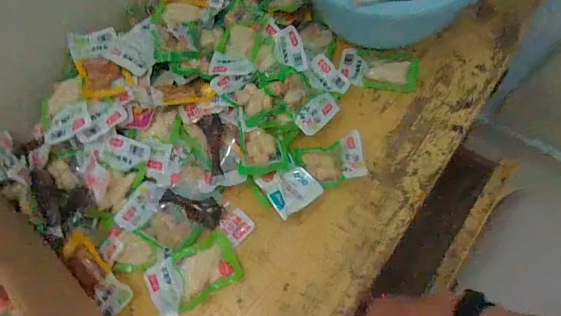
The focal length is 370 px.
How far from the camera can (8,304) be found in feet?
1.54

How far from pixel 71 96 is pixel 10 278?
0.960 feet

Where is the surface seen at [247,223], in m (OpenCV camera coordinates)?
(-0.051, 0.100, 0.567)

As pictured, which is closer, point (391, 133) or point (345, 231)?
point (345, 231)

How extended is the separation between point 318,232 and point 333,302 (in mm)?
99

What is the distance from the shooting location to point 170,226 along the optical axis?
570mm

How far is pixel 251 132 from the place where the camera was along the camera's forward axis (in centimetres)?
57.8

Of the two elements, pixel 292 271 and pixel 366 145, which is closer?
pixel 292 271

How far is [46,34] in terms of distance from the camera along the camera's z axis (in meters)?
0.73

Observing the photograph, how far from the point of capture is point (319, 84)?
2.076 feet

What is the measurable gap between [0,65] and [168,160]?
0.36m

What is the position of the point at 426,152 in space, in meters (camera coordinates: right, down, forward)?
(0.234, -0.009, 0.588)

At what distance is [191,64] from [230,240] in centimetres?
30.8

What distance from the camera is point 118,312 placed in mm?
547

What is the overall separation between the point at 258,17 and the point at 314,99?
0.663 feet

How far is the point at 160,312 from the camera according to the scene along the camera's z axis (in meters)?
0.54

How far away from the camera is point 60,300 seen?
518mm

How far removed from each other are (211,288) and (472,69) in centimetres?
56.1

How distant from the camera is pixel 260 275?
1.786 ft

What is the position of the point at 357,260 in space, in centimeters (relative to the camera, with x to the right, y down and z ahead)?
(11.2, 14.9, 53.7)

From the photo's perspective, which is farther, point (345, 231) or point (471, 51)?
point (471, 51)
